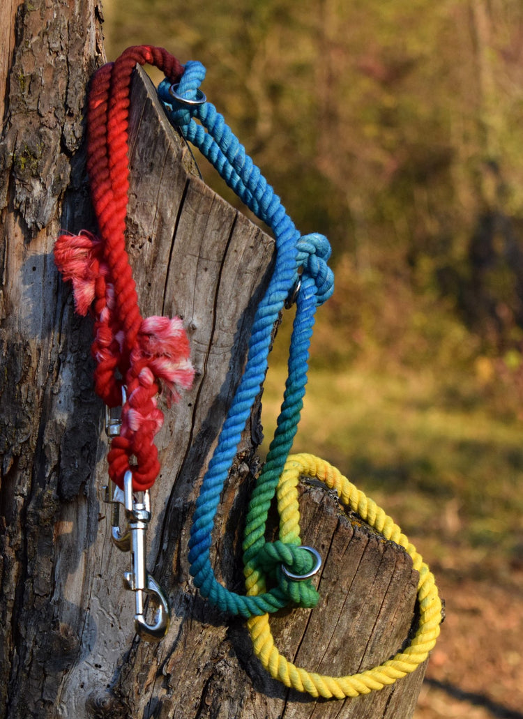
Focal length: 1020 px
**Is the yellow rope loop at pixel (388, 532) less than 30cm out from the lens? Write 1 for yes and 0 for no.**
0

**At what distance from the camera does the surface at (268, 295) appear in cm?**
59.9

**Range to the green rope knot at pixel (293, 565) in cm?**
60.5

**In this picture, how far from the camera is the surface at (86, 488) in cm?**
61.6

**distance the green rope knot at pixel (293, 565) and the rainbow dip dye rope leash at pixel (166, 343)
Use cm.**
15.3

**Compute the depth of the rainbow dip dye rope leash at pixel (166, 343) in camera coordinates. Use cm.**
58.0

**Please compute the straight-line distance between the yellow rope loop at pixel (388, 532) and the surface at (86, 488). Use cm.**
19.5

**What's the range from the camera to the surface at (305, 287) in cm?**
62.7

